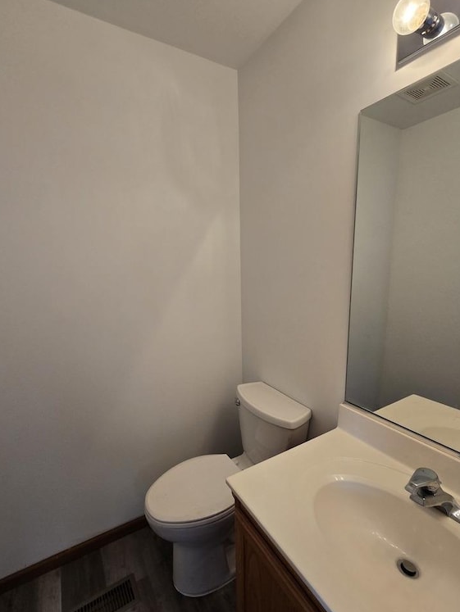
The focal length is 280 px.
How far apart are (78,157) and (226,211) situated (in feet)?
2.45

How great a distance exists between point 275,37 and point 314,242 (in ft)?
3.05

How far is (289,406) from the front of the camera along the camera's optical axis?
1304mm

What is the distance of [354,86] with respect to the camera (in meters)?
1.00

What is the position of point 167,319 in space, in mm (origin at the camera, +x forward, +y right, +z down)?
(1522, -335, 80)

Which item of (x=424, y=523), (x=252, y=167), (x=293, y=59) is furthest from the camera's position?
(x=252, y=167)

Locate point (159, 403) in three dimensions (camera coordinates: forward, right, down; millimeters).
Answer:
(1551, -393, 548)

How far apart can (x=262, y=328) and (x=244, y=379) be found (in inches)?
16.9

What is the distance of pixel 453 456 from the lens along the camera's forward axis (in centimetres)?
78

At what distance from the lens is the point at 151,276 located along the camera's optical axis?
1458 millimetres

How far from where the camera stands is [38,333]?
1.24 m

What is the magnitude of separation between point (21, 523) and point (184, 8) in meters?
2.36

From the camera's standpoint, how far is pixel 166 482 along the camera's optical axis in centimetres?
130

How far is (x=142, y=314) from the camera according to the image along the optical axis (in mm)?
1456

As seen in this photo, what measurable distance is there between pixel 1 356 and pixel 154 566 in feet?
4.15

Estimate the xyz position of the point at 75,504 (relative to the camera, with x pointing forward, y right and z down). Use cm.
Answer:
(139, -79, 102)

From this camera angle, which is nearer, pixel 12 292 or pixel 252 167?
pixel 12 292

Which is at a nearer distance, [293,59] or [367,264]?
[367,264]

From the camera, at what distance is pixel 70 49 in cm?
121

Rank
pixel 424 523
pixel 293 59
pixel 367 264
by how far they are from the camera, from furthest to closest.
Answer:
pixel 293 59
pixel 367 264
pixel 424 523

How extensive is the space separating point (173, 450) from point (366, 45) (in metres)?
1.97

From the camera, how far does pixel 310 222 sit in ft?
3.97
